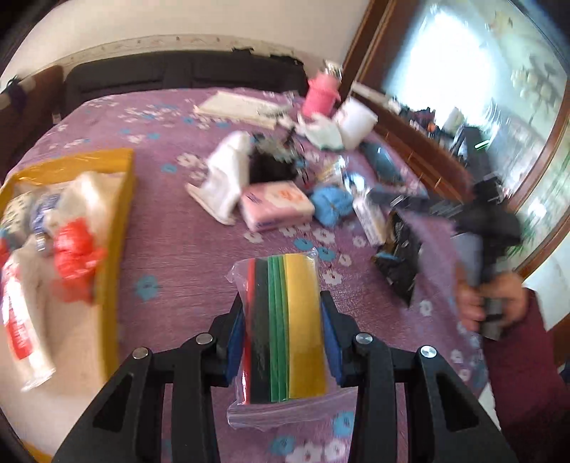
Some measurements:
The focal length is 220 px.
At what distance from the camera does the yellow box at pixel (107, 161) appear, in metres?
0.192

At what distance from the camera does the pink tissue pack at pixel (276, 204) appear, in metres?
0.227

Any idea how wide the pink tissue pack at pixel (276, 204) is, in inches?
3.0

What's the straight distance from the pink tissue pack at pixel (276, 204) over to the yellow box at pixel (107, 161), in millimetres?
220

